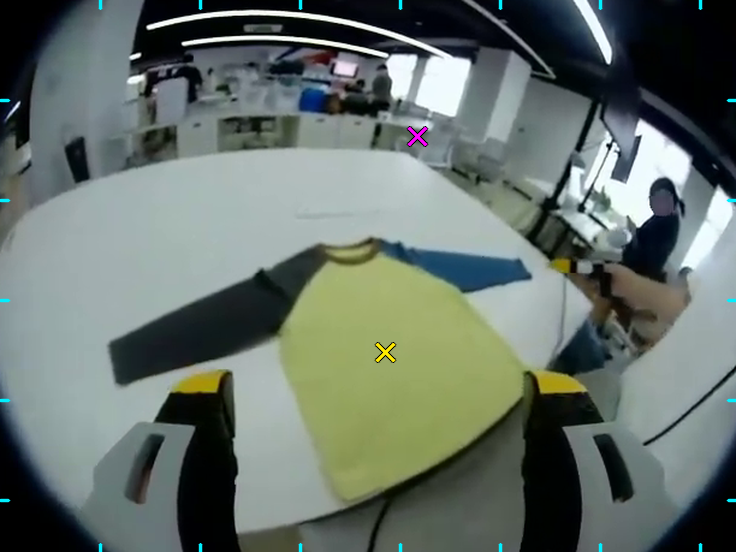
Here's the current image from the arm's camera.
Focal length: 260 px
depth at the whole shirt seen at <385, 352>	0.36 m
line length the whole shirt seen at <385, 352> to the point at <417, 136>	3.00 m
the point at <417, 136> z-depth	2.70 m
